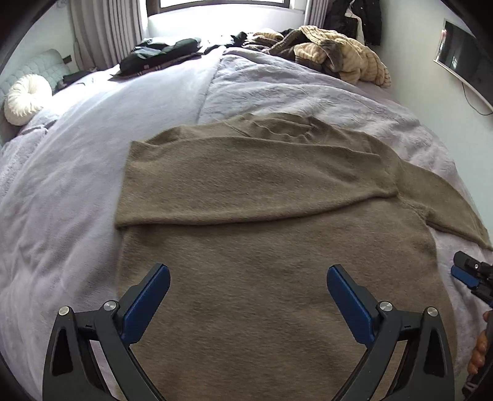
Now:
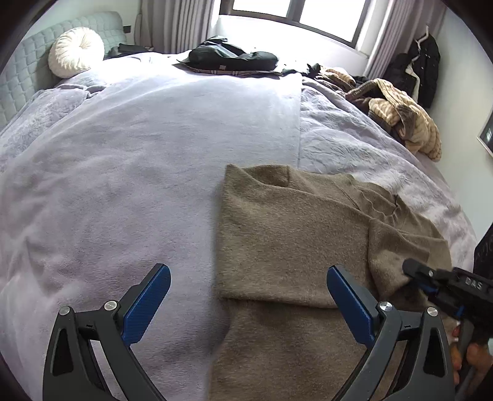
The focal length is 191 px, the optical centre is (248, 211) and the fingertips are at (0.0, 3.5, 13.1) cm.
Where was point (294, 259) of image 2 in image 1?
[171, 190]
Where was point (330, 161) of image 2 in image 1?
[229, 108]
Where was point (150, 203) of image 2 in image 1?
[85, 187]
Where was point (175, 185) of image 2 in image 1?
[100, 170]
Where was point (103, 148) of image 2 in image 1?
[57, 164]
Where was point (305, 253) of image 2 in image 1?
[181, 184]
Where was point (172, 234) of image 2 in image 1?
[97, 201]
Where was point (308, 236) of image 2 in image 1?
[185, 170]
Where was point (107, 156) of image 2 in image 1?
[60, 168]
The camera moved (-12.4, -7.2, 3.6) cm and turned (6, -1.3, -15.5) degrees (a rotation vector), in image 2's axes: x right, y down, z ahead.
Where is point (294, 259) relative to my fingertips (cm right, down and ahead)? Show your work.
Match in image 1: (171, 190)
Lens distortion: small
With the camera's turn undone = (171, 190) rotated by (-6, 1.3, 15.5) degrees = (182, 191)
Disparity in x = 182 - 294 = -112 px
Pixels from centre = 182 - 248 = -66 px
Depth = (focal length · move right - pixels from centre · move ahead) / disparity = (191 · (-12.4) - (-66) · 3.6) / (-112) = (-2368.4 - (-237.6)) / (-112) = -2130.8 / (-112) = 19.0 cm
Right of the camera ≈ 4.8 cm
Down from the camera ≈ 5.0 cm
Offset = (right, down, depth) - fingertips = (4.8, 5.0, 19.0) - (0.0, 3.5, 13.1) = (4.8, 1.5, 5.9) cm
Between the fingers? no
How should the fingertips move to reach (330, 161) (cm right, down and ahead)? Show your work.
Match in image 1: (229, 108)
Lens distortion: too large to triangulate
Estimated depth ≈ 30.9 cm
Right of the camera ≈ 14.6 cm
Down from the camera ≈ -8.9 cm
Offset = (right, down, depth) - fingertips = (14.6, -8.9, 30.9) - (0.0, 3.5, 13.1) = (14.6, -12.4, 17.8) cm
Between the fingers? no
